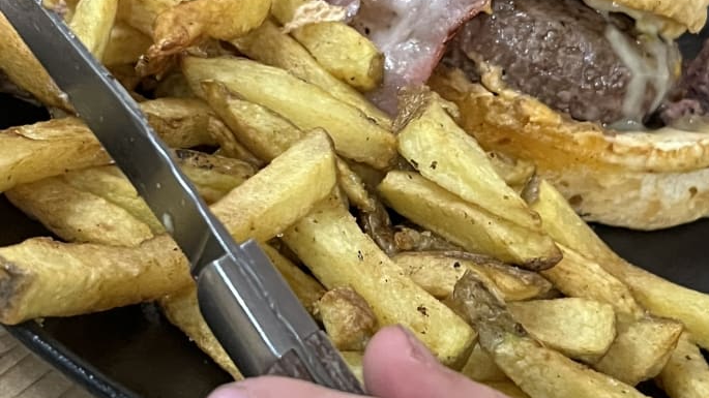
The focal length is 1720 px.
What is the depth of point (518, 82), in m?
0.467
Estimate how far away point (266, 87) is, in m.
0.412
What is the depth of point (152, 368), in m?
0.364
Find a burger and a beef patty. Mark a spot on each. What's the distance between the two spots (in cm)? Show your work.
Burger: pixel (560, 12), depth ≈ 46.9 cm
Beef patty: pixel (565, 53), depth ≈ 46.5 cm
Gap in the image plane ≈ 1.1 cm
Depth gap = 46.9 − 46.5 = 0.4 cm
Straight-line distance = √(gap in the image plane² + depth gap²) = √(1.1² + 0.4²) = 1.2 cm
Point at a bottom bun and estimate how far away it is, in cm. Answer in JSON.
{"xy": [622, 157], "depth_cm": 46.5}
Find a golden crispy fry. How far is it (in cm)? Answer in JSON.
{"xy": [645, 285], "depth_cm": 41.4}
